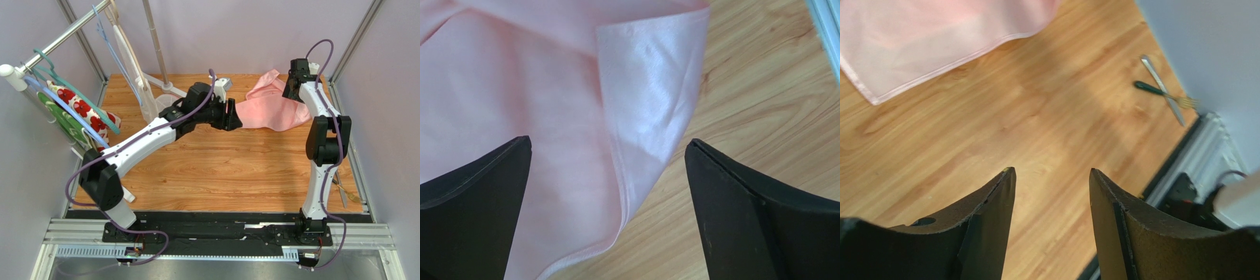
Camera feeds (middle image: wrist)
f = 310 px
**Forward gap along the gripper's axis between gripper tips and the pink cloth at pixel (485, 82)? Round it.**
Roughly 8 cm

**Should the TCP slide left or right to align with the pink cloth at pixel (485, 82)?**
Left

